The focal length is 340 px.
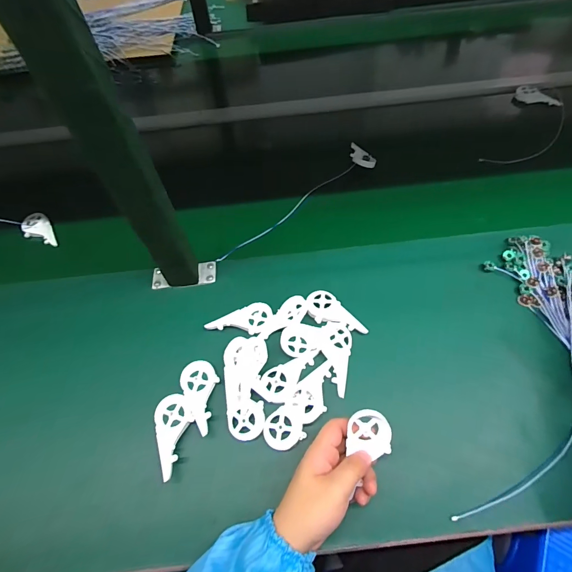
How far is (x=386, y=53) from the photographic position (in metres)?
1.195

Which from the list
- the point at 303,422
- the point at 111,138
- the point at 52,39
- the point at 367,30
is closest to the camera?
the point at 52,39

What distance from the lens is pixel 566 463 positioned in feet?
1.234

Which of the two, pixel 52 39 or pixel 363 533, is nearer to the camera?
pixel 52 39

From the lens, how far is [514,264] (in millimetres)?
507

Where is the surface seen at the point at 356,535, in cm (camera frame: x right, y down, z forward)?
(7.4, 26.0, 34.9)

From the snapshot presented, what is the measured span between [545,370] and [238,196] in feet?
3.806

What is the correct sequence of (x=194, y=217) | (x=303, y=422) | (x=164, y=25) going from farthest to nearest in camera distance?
(x=164, y=25), (x=194, y=217), (x=303, y=422)

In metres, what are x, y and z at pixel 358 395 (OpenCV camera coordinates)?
(0.093, 0.142, 0.435)

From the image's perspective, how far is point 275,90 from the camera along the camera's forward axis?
1235 mm

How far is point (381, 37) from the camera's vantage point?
1.147 metres

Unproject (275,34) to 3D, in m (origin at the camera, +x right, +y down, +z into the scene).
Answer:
(-0.036, -0.814, 1.088)

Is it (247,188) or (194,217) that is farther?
(247,188)

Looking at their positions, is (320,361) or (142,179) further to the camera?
(320,361)

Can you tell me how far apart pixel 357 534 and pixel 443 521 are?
9.2 centimetres

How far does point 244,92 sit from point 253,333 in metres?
1.046

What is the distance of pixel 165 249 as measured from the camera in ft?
1.495

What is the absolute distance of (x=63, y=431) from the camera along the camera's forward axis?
0.729 m

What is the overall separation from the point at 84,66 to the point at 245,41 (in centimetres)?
101.1

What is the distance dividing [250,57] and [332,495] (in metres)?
1.253

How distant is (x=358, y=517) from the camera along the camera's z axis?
0.359m

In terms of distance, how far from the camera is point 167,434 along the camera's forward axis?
1.321 feet

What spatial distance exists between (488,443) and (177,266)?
46.5 cm
